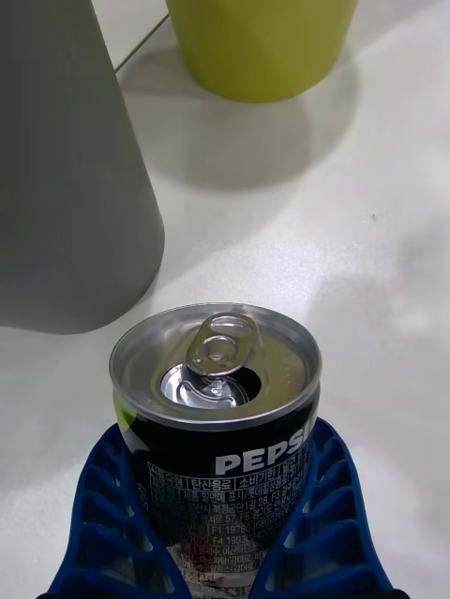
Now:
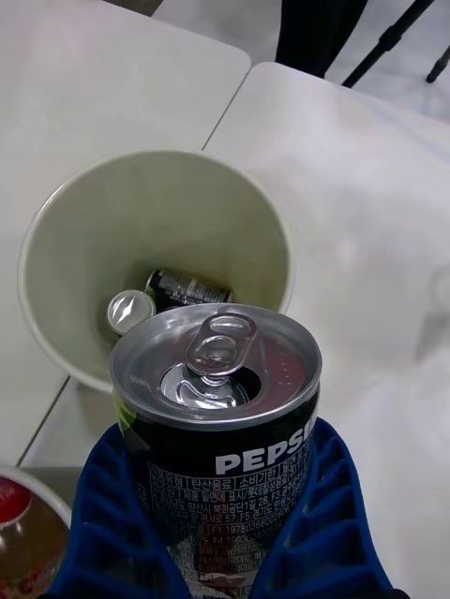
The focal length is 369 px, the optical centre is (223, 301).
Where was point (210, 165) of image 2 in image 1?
out of view
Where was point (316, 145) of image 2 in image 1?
out of view
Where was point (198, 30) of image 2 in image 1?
out of view
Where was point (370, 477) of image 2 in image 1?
out of view
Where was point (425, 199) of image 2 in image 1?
out of view
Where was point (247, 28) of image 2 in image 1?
out of view
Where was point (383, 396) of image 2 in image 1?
out of view
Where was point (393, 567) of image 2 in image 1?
out of view
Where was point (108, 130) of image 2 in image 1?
out of view
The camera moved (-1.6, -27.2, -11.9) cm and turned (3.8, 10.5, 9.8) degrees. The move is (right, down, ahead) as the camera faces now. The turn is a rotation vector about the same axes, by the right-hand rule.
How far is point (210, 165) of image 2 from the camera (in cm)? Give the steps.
In image 1: out of view, so can't triangulate
Depth by eye: about 31.6 cm
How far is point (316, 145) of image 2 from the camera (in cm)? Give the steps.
In image 1: out of view, so can't triangulate
Depth by eye: about 59.5 cm
